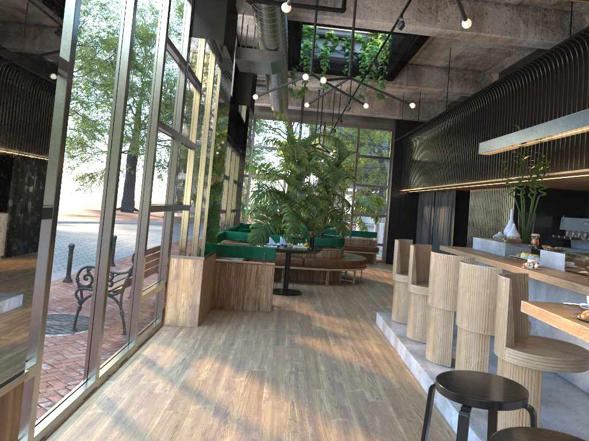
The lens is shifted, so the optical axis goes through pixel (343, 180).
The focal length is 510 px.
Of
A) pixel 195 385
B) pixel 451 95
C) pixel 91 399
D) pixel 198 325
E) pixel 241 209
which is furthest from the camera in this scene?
pixel 451 95

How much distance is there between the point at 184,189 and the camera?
228 inches

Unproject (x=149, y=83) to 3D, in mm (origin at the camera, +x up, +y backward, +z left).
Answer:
(873, -4629, 1754)

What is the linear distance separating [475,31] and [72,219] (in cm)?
564

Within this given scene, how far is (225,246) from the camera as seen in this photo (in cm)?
681

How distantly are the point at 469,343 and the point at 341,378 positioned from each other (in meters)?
1.24

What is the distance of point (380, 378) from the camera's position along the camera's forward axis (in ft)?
14.6

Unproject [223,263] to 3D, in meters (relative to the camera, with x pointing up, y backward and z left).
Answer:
(-1.11, -6.76, 1.58)

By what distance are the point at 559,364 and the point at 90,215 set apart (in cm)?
311

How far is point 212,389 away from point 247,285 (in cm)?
292

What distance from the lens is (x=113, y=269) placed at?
13.3 ft

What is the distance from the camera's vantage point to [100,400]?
139 inches

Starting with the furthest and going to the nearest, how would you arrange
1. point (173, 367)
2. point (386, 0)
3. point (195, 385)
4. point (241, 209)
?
point (241, 209) > point (386, 0) > point (173, 367) > point (195, 385)

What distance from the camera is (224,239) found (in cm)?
948

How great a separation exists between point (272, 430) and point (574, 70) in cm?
485

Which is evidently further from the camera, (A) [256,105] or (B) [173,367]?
(A) [256,105]

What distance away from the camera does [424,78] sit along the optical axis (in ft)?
33.7

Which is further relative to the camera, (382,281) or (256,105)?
(256,105)

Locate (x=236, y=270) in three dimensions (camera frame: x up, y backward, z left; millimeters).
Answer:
(-1211, -6780, 1412)

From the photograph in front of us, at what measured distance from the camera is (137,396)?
3650 mm

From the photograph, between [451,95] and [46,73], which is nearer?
[46,73]

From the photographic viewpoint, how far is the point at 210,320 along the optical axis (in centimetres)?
608

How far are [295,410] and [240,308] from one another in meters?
3.30
